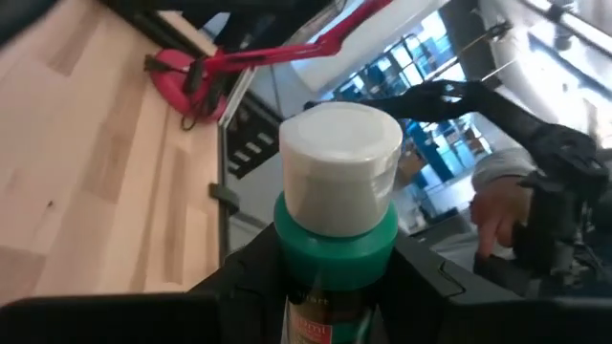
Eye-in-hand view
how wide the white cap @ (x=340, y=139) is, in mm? around 26 millimeters
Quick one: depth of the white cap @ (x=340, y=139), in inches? around 2.7 inches
